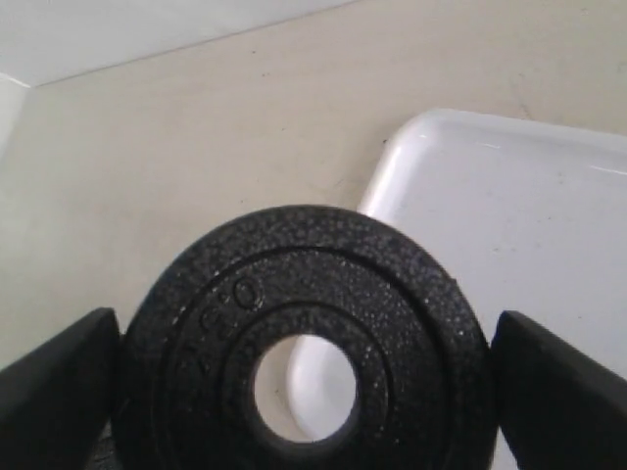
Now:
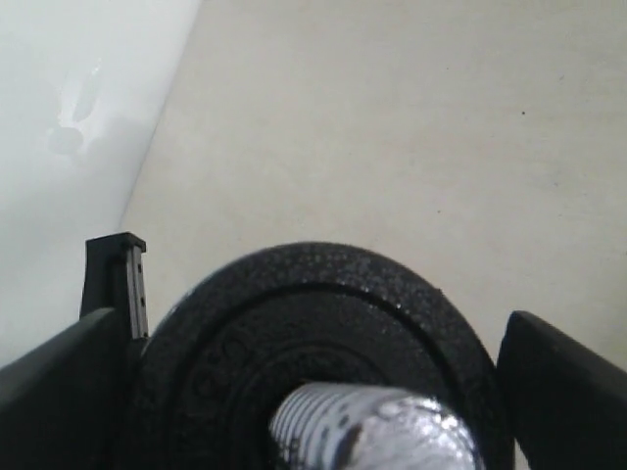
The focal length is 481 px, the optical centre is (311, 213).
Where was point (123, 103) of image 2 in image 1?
out of view
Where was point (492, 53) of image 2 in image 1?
[220, 165]
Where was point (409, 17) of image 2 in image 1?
[175, 134]
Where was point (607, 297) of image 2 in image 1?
hidden
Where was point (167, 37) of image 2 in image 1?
out of view
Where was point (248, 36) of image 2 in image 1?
[59, 137]
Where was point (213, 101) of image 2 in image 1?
[25, 195]
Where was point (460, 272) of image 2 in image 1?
hidden
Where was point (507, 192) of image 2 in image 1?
hidden
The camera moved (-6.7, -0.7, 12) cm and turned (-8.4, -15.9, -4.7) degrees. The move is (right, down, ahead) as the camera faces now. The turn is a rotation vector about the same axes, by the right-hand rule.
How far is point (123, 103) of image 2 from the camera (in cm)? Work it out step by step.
In image 1: out of view, so can't triangulate
Estimated depth: about 75.1 cm
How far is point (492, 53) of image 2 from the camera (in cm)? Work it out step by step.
In image 1: (220, 165)
Lens distortion: small
Without the rotation = (220, 165) rotated by (8.4, 15.9, 4.7) degrees = (361, 91)
Disparity in x = 361 - 492 = -131 px
Pixels from centre = 361 - 311 = 50 px
Depth = (focal length * move right - pixels from centre * move ahead) / disparity = (481 * (-6.7) - 50 * 12) / (-131) = (-3222.7 - 600) / (-131) = -3822.7 / (-131) = 29.2 cm
